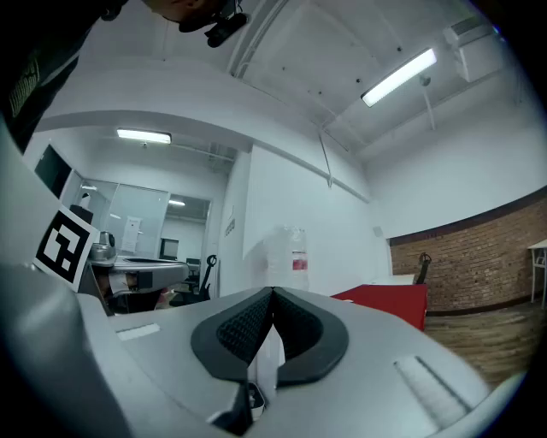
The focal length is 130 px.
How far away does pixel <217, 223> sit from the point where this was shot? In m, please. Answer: Around 2.338 m.
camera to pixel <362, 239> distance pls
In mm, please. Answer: Somewhere near 1561 mm.
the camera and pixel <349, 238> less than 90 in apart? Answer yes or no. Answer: yes
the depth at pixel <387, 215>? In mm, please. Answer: 1721 mm from the camera.
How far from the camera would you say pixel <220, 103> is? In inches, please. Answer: 35.4 in or so.
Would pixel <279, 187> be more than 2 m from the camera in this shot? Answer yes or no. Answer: no
